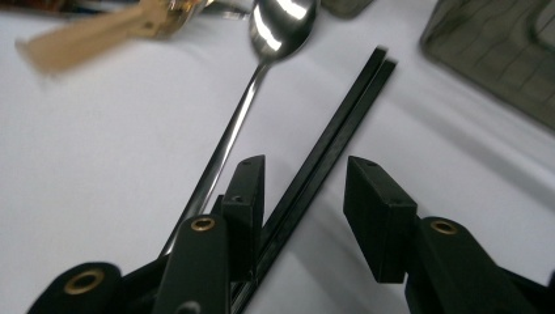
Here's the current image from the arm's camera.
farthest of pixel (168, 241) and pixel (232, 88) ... pixel (232, 88)
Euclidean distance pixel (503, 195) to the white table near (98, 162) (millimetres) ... 181
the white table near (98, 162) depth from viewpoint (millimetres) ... 139
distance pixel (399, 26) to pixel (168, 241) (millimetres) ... 158
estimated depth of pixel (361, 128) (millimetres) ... 131
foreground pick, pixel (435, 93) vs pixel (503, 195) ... pixel (503, 195)
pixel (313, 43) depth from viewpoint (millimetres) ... 154
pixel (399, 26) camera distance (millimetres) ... 153
